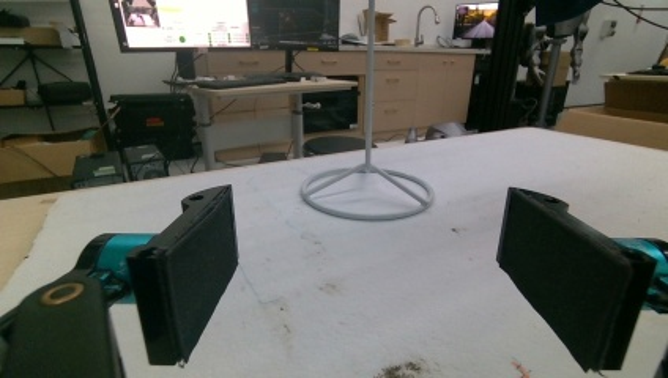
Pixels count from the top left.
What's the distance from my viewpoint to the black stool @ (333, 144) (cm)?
147.3
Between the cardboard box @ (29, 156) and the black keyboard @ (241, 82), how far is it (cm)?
152.5
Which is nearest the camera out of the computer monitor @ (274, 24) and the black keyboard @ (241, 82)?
black keyboard
